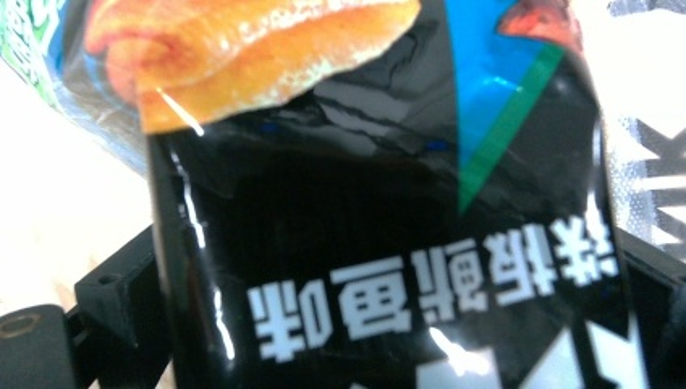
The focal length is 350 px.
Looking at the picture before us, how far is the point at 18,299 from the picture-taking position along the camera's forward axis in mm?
120

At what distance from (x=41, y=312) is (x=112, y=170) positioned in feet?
0.232

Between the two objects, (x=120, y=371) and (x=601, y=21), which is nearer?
(x=120, y=371)

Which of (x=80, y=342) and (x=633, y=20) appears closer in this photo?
(x=80, y=342)

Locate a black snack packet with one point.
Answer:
(389,243)

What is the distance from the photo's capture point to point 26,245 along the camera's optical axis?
0.119 m

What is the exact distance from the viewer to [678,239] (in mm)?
110

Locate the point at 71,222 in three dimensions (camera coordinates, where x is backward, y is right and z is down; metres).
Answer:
(-0.121, -0.094, 0.010)

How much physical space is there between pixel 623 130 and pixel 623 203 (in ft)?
0.078

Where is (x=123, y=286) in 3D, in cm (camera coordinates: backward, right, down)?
(-6.3, -4.0, 1.7)

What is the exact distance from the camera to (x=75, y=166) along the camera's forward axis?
11.9 centimetres

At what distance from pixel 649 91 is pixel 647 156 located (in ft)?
0.066

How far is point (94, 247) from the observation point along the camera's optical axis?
122mm

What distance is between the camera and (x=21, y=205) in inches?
4.65

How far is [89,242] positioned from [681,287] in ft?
0.522

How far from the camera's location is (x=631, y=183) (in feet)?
0.372

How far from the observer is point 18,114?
113 mm
